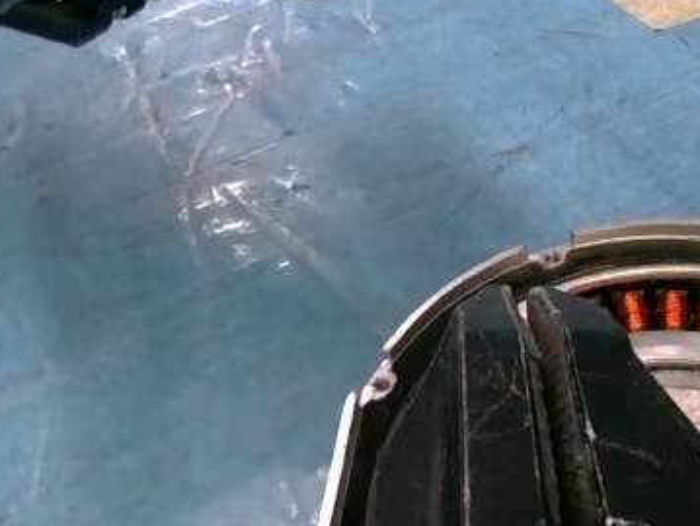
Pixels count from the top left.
Looking at point (279, 447) and point (233, 314), what sits nearer the lens is point (279, 447).
Along the optical axis, point (22, 283) is offset behind point (529, 277) by 8.0 centimeters.
Between point (529, 277) and point (355, 263), the distance is 6.2 centimeters.
The 3D distance between point (240, 182) and point (22, 283) comes to 5.8 centimeters.
